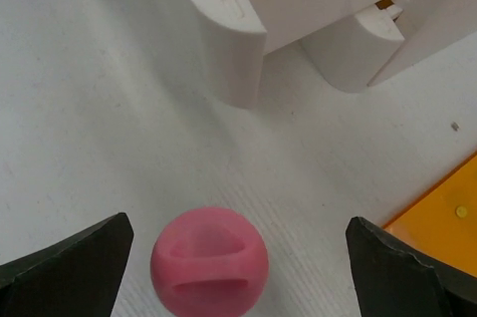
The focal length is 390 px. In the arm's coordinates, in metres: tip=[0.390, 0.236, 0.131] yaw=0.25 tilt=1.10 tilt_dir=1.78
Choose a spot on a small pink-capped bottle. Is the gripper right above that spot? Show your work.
Small pink-capped bottle: at (210, 266)
Spot straight below the gripper: (237, 226)
Gap right in the image ≈ -0.009 m
Gap up in the image ≈ -0.014 m
Image right, in the arm's axes = (cos(yaw), sin(yaw)) = (cos(0.25), sin(0.25)) = (0.969, 0.247)
Image up, in the arm's axes = (-sin(yaw), cos(yaw)) = (-0.247, 0.969)
Move = gap right × image right + gap up × image up = -0.009 × (0.969, 0.247) + (-0.014) × (-0.247, 0.969) = (-0.005, -0.016) m
New position = tip + move = (0.390, 0.236) + (-0.005, -0.016) = (0.385, 0.220) m
Length of the move = √((-0.005)² + (-0.016)²) = 0.017 m
Lined up (within 0.02 m)? 0.017 < 0.02, so yes
